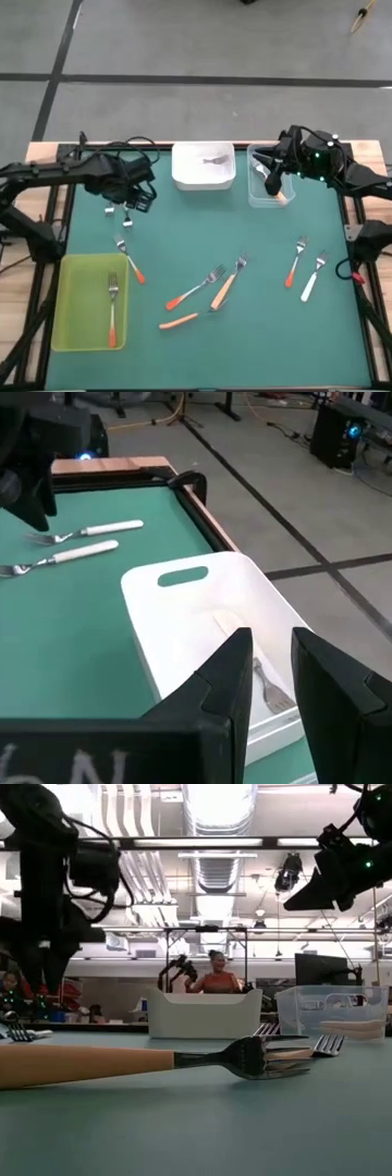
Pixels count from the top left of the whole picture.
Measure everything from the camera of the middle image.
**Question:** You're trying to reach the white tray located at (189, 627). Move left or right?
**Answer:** left

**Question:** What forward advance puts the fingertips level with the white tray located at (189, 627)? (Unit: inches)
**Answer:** Looks like 10.4 inches.

